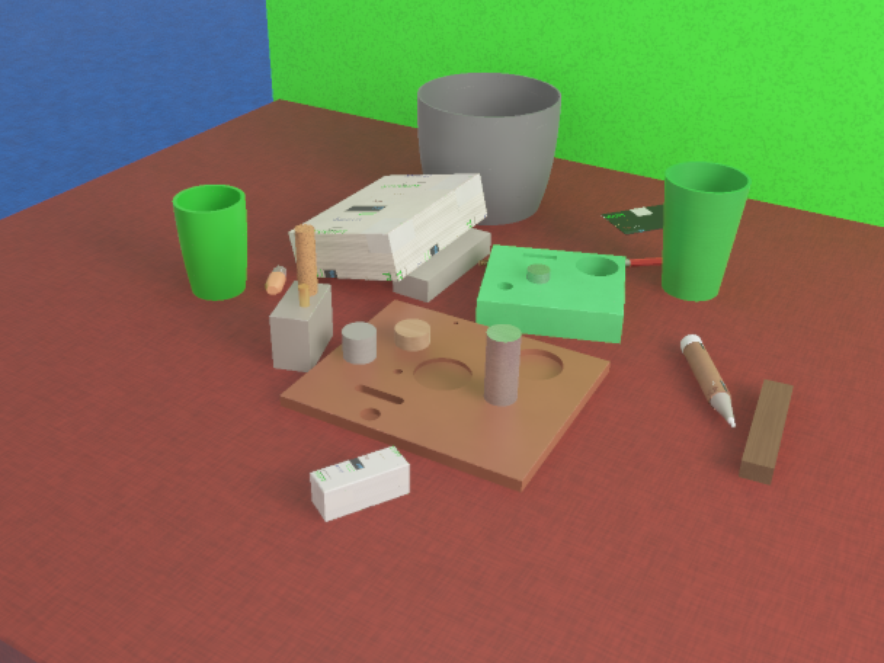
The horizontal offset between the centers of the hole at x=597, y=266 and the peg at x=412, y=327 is 8 inches.
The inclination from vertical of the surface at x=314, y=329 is 0 deg.
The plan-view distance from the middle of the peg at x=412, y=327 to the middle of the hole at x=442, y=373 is 2 inches.
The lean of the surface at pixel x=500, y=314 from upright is 0 deg.
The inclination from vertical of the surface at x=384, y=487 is 0 deg.
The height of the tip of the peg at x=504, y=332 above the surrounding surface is 2 inches.
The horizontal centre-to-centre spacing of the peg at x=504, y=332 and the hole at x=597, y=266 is 8 inches.
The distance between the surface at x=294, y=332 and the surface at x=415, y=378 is 4 inches.
